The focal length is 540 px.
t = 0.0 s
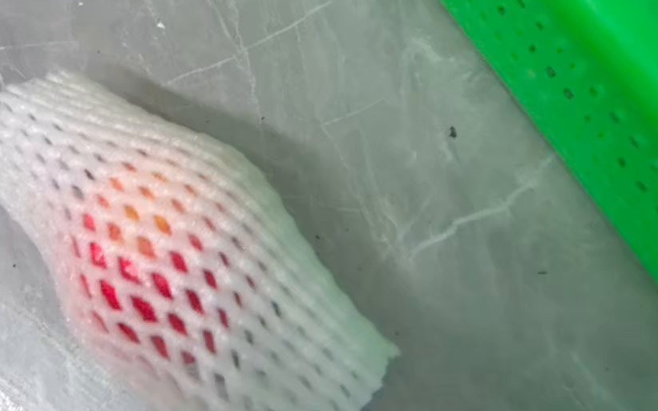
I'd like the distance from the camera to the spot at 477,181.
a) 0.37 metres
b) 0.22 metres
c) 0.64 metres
b) 0.22 metres
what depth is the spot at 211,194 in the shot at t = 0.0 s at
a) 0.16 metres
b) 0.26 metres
a) 0.16 metres
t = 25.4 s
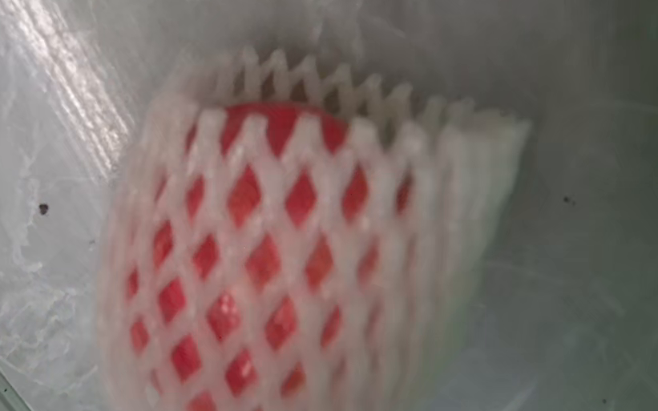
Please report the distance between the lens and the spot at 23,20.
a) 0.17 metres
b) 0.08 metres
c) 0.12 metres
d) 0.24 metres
c) 0.12 metres
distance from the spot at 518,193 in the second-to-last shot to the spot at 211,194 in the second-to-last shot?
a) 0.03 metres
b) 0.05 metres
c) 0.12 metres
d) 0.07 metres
c) 0.12 metres
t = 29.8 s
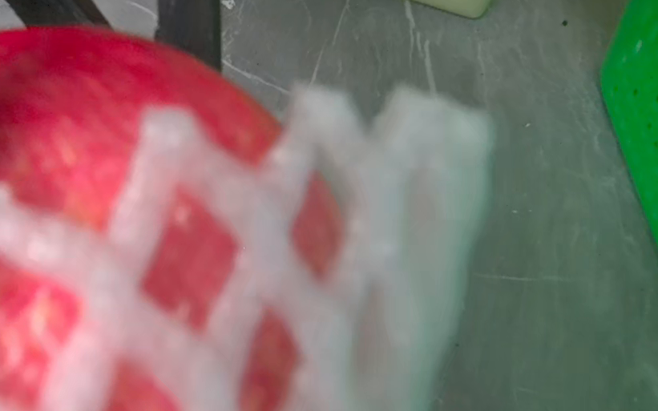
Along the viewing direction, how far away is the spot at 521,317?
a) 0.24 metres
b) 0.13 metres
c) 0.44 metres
a) 0.24 metres
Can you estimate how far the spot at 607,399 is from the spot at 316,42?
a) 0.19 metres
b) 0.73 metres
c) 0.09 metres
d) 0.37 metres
a) 0.19 metres
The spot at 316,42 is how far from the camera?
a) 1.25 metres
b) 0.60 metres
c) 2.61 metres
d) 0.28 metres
d) 0.28 metres
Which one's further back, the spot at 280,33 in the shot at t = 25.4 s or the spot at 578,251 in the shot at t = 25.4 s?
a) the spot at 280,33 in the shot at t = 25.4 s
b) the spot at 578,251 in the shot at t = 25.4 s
b) the spot at 578,251 in the shot at t = 25.4 s
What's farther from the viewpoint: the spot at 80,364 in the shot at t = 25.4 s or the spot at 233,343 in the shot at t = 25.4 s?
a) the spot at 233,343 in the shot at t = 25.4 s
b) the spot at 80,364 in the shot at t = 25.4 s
b) the spot at 80,364 in the shot at t = 25.4 s
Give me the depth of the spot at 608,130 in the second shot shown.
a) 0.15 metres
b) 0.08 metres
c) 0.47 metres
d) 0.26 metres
a) 0.15 metres
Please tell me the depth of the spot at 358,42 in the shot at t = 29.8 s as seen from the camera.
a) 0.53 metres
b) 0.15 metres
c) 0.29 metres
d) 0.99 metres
c) 0.29 metres
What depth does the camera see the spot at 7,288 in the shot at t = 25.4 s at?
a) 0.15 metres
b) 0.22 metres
a) 0.15 metres
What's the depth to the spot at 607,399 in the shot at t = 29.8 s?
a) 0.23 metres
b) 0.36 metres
a) 0.23 metres
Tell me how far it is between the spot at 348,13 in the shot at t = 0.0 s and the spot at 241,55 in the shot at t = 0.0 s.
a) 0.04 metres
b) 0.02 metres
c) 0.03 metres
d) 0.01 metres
a) 0.04 metres
